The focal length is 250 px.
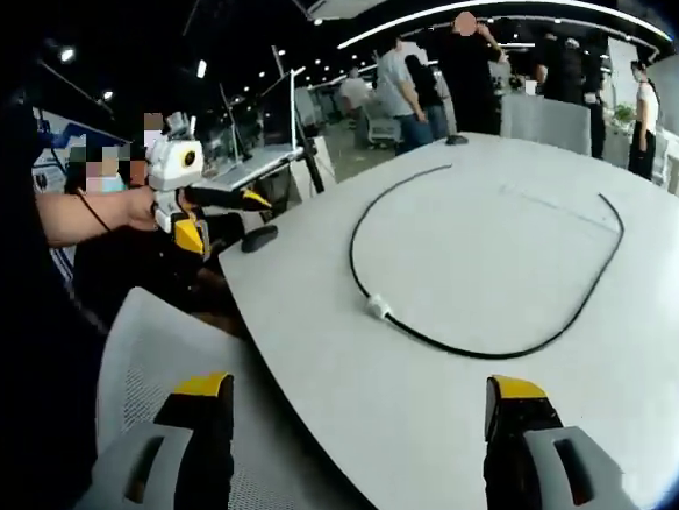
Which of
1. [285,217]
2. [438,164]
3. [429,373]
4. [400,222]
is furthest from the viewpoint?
[438,164]

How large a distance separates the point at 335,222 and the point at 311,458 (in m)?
0.459

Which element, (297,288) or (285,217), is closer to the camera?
(297,288)

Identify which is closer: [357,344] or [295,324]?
[357,344]

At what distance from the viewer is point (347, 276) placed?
0.392 meters

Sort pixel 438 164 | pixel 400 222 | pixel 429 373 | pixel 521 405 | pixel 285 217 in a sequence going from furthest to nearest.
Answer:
1. pixel 438 164
2. pixel 285 217
3. pixel 400 222
4. pixel 429 373
5. pixel 521 405

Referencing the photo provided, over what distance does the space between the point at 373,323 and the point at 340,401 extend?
0.362 ft

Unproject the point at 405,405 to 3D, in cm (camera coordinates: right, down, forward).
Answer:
(6.4, 14.9, 20.5)

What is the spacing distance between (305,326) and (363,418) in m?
0.155

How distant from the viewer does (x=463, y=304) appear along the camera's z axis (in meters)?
0.285

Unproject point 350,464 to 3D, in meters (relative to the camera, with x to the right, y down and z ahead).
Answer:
(0.008, 0.193, 0.167)

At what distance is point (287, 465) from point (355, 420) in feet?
0.293

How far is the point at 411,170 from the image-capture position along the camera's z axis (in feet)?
2.391

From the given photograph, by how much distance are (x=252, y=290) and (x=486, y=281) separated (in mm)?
386

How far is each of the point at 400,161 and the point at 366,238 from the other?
511mm

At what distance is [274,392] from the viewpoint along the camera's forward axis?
10.43 inches

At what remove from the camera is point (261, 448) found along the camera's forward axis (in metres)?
0.197

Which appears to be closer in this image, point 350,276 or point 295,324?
point 295,324

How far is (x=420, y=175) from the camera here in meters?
0.683

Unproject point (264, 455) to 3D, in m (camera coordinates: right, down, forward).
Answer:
(-0.084, 0.213, 0.190)

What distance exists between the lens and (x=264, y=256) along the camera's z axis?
0.512 metres

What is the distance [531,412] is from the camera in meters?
0.056

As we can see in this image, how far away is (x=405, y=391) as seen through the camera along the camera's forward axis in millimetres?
218
